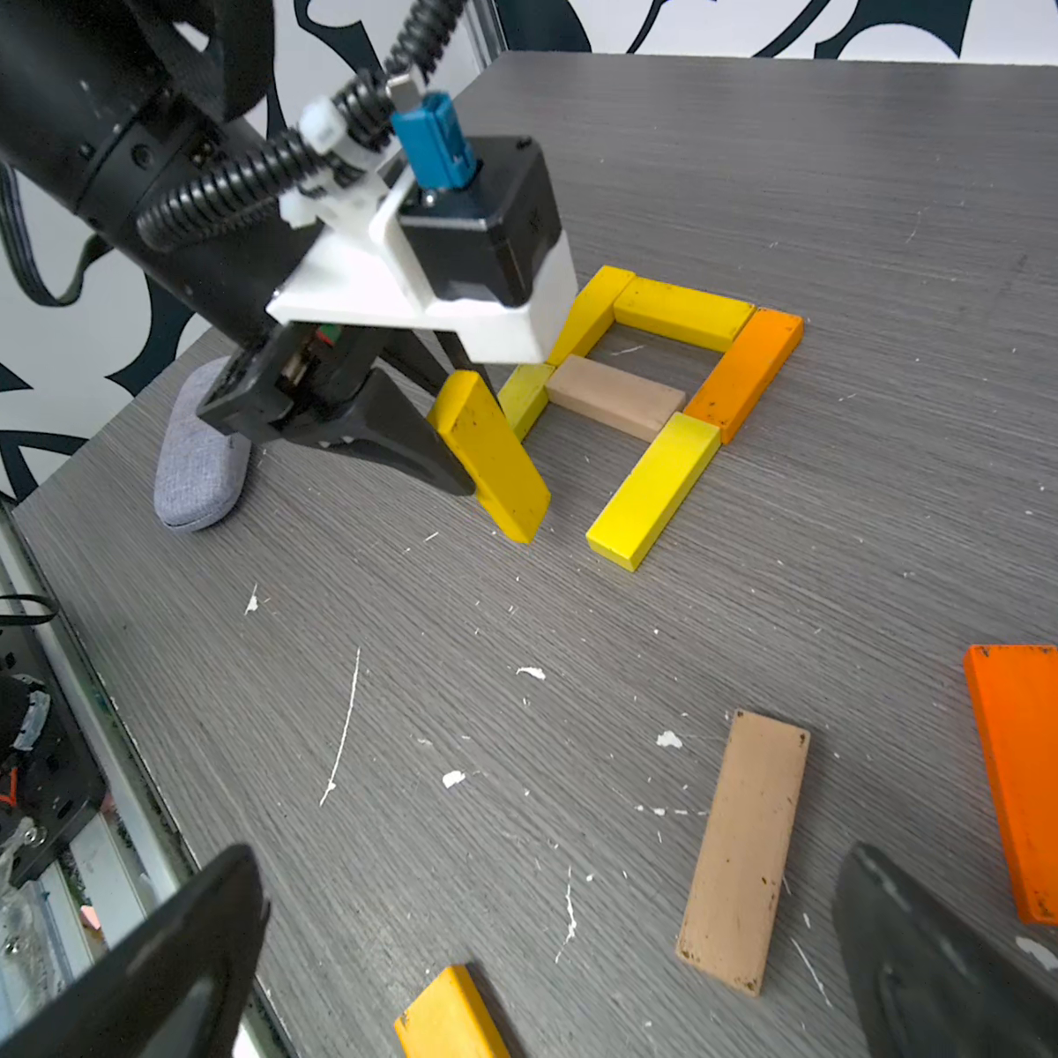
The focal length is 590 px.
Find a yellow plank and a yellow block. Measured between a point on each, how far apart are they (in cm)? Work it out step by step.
Yellow plank: at (464, 416), depth ≈ 24.9 cm
Yellow block: at (664, 475), depth ≈ 32.1 cm
Offset across the image ≈ 9.8 cm
Depth offset = 32.1 - 24.9 = 7.2 cm
Straight-line distance = √(offset across the image² + depth offset²) = √(9.8² + 7.2²) = 12.2 cm
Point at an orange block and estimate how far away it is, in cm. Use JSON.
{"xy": [1052, 813], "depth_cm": 20.0}
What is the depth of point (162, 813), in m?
0.35
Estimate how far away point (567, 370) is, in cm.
38.6
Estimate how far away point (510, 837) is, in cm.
26.6
